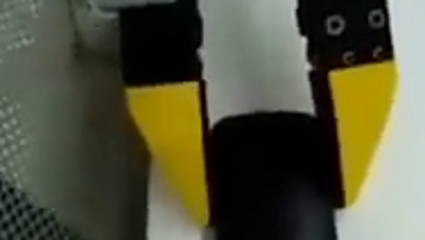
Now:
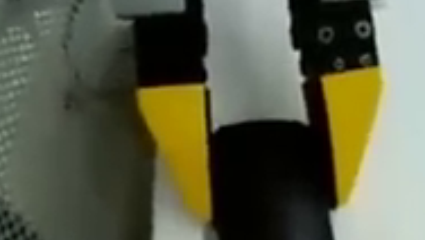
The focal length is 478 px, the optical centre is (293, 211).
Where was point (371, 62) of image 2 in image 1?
[385, 55]
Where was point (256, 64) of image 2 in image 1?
[260, 46]
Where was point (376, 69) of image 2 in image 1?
[390, 62]
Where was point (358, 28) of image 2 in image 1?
[371, 17]
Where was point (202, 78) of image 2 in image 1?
[196, 72]
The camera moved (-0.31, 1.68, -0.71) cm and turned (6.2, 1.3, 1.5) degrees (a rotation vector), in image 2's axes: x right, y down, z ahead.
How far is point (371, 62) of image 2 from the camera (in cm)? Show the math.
Same point in image 1: (385, 55)
Lens distortion: too large to triangulate
Depth by eye ≈ 14.7 cm
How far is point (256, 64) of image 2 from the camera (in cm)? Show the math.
Same point in image 1: (260, 46)
Lens distortion: too large to triangulate
Depth by eye ≈ 19.8 cm
